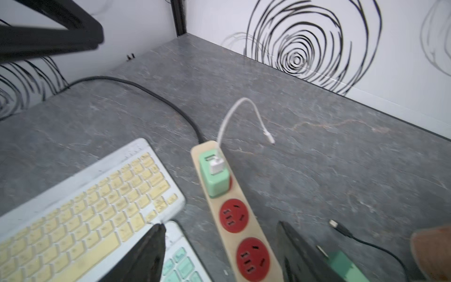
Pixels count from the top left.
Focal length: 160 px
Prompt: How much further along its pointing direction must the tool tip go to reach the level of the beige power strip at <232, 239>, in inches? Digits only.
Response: 2.1

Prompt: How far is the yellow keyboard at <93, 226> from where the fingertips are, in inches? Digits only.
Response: 8.4

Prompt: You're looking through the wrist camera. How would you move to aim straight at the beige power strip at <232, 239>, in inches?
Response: right 0.5, then down 3.4

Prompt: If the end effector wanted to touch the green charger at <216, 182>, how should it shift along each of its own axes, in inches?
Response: left 0.2, then down 1.0, then forward 2.8

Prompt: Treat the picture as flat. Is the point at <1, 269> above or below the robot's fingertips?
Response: Below

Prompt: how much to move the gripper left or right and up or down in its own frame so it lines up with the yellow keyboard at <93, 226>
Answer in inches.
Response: left 6.7, then down 4.0

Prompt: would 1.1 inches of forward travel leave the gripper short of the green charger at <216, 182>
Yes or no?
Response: Yes

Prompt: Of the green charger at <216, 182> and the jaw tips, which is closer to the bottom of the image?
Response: The jaw tips

